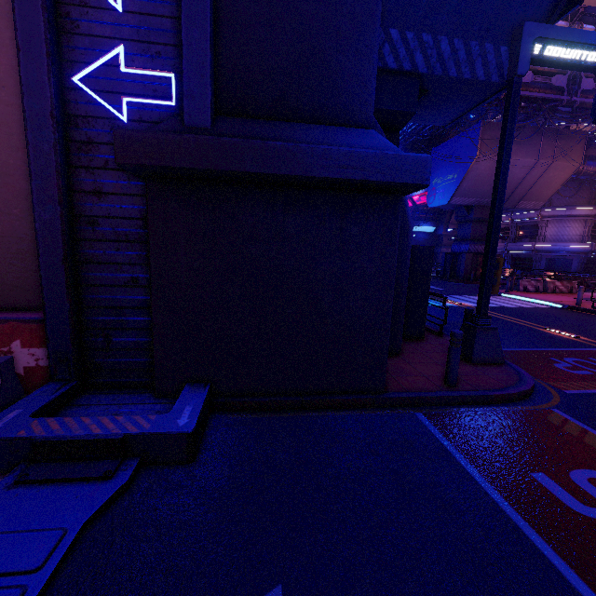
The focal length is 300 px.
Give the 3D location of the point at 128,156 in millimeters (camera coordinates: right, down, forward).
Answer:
(-2256, -1872, 3955)

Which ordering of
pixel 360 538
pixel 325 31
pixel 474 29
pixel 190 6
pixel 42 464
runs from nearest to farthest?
pixel 360 538 → pixel 42 464 → pixel 190 6 → pixel 325 31 → pixel 474 29

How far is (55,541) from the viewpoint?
2588 mm

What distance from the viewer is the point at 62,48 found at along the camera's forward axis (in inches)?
166

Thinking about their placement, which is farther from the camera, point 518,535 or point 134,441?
point 134,441

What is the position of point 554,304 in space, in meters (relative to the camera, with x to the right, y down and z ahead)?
(14.54, 0.40, 16.89)

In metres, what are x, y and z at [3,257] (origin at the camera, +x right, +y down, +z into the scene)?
(-4.96, -0.68, 5.02)

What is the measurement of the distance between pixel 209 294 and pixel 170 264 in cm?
72

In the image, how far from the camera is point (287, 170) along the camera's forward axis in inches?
166

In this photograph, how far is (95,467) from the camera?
10.9 ft

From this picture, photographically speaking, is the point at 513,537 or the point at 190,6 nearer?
the point at 513,537

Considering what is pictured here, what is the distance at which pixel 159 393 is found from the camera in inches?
190

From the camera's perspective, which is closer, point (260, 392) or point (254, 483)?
point (254, 483)

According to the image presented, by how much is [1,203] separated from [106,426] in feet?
13.8

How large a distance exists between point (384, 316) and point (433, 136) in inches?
2515

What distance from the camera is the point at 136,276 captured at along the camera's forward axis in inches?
190

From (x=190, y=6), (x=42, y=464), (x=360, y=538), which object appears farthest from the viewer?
(x=190, y=6)

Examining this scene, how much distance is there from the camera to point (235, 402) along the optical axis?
15.9 ft

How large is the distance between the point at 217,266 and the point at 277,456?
282 cm

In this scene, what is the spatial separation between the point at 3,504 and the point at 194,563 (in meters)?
2.04

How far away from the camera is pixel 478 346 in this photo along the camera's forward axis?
6969 millimetres

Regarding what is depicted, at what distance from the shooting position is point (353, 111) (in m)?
4.87

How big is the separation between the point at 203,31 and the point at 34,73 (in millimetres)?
2347
